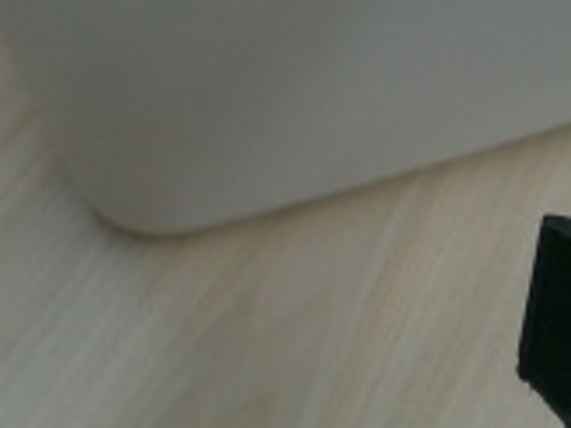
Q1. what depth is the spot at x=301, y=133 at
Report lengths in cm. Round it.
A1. ~21 cm

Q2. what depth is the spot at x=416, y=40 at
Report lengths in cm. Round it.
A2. ~19 cm

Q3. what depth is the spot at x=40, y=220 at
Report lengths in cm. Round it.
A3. ~27 cm

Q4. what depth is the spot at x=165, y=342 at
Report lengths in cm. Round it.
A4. ~25 cm

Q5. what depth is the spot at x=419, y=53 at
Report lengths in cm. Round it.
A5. ~20 cm

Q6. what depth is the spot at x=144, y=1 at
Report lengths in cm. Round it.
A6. ~14 cm

